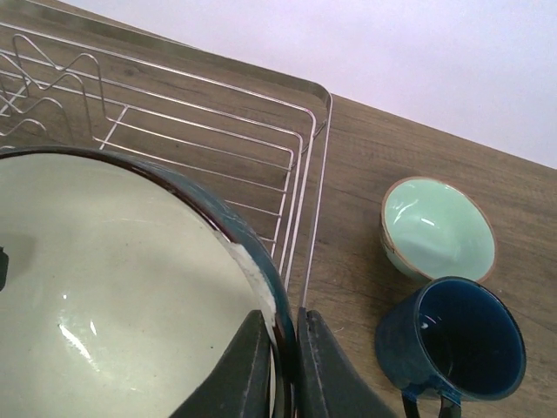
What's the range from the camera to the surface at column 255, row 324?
8 cm
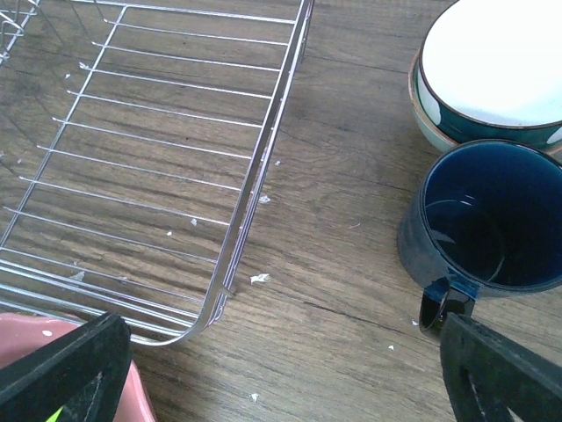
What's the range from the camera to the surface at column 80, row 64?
37 cm
